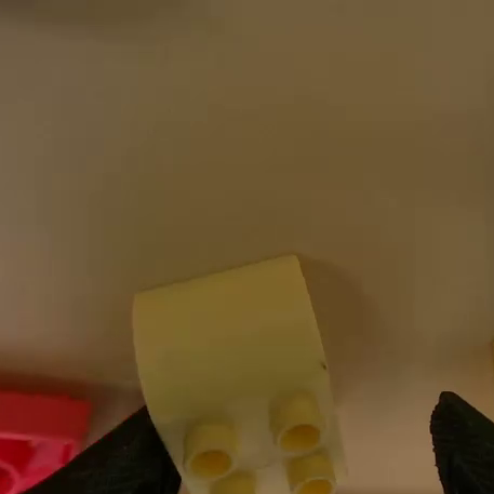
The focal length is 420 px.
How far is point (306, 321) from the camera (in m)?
0.075
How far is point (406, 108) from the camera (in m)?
0.075
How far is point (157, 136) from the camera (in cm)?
6.8
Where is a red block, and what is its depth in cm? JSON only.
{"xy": [13, 438], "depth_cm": 7.7}
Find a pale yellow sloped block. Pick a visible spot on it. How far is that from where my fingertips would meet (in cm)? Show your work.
Where the fingertips would meet: at (305, 416), depth ≈ 9.5 cm
Pale yellow sloped block: at (231, 358), depth ≈ 7.1 cm
Ahead = object depth − fingertip depth = 7.1 − 9.5 = -2.4 cm
Right of the fingertips ≈ -1.3 cm
Down from the fingertips ≈ -1.8 cm
Straight-line distance = √(ahead² + right² + down²) = √((-2.4)² + (-1.3)² + (-1.8)²) = 3.3 cm
